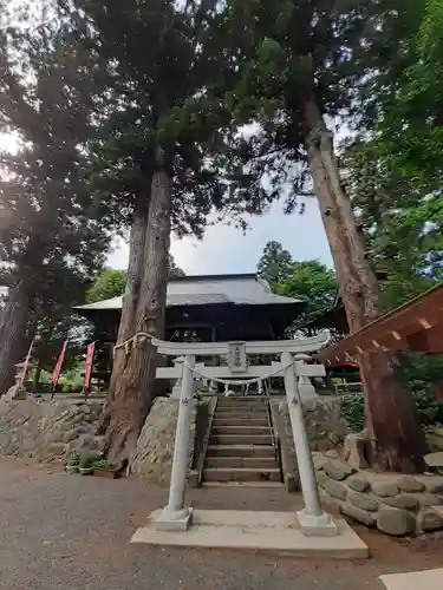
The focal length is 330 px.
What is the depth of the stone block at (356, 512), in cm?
359.8
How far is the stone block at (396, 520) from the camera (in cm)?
329.3
